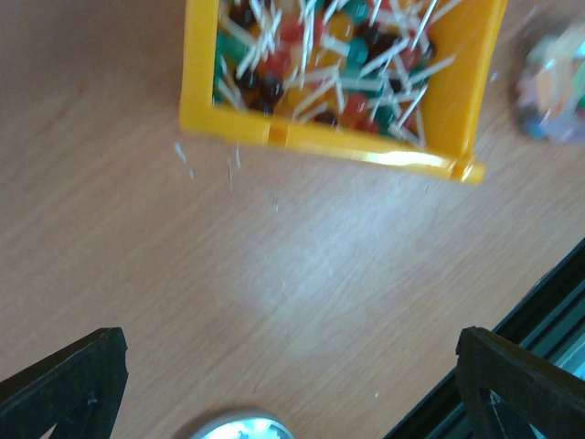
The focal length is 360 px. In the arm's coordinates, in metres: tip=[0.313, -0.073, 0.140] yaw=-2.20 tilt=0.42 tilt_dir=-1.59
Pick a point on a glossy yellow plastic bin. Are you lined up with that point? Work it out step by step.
Glossy yellow plastic bin: pixel (466, 32)
Spot straight below the gripper: (218, 240)
Error right in the picture ≈ 0.139 m
Error up in the picture ≈ 0.118 m
Picture right, in the arm's axes = (cos(yaw), sin(yaw)) = (cos(-2.20), sin(-2.20)) = (-0.589, -0.808)
Picture up, in the arm's axes = (-sin(yaw), cos(yaw)) = (0.808, -0.589)
Move = error right × picture right + error up × picture up = 0.139 × (-0.589, -0.808) + 0.118 × (0.808, -0.589) = (0.013, -0.182) m
Goal = tip + move = (0.313, -0.073) + (0.013, -0.182) = (0.326, -0.255) m
Distance to move = √(0.013² + (-0.182)²) = 0.182 m
Lined up (within 0.02 m)? 0.182 ≥ 0.02, so no
